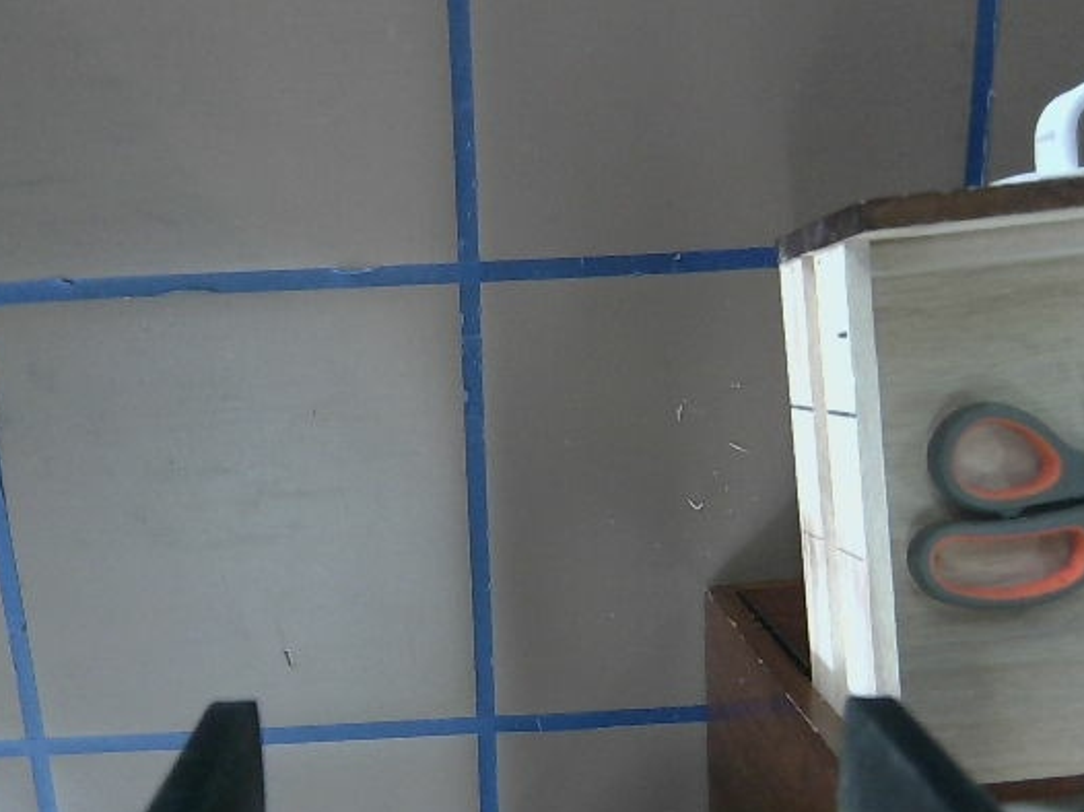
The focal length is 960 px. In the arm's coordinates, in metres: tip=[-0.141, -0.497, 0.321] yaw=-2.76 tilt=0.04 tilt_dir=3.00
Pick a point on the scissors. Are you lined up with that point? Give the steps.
Scissors: pixel (998, 464)
Where the gripper would land: (495, 404)
Error right in the picture ~ 0.185 m
Error up in the picture ~ -0.007 m
Picture right, in the arm's axes = (cos(yaw), sin(yaw)) = (cos(-2.76), sin(-2.76)) = (-0.928, -0.372)
Picture up, in the arm's axes = (-sin(yaw), cos(yaw)) = (0.372, -0.928)
Move = error right * picture right + error up * picture up = 0.185 * (-0.928, -0.372) + (-0.007) * (0.372, -0.928) = (-0.174, -0.062) m
New position = tip + move = (-0.141, -0.497) + (-0.174, -0.062) = (-0.315, -0.559) m
Distance to move = sqrt((-0.174)**2 + (-0.062)**2) = 0.185 m
Lined up (within 0.02 m)? 0.185 >= 0.02, so no
